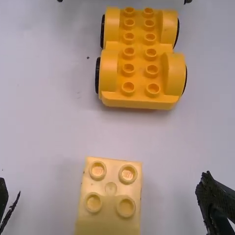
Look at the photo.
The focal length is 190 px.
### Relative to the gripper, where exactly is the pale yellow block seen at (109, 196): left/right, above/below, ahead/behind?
5mm right / 7mm down / 1mm forward

